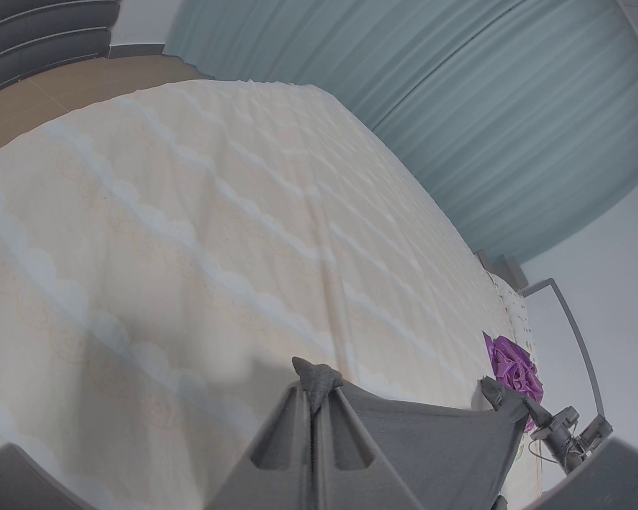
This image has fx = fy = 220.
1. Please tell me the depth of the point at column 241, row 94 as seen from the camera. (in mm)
316 mm
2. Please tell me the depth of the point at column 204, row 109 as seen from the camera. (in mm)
225 mm
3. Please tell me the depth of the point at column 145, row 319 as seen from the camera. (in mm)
96 mm
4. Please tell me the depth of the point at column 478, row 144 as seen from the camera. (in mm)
1161 mm
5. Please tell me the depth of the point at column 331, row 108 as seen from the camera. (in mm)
715 mm
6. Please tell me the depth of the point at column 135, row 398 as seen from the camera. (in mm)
72 mm
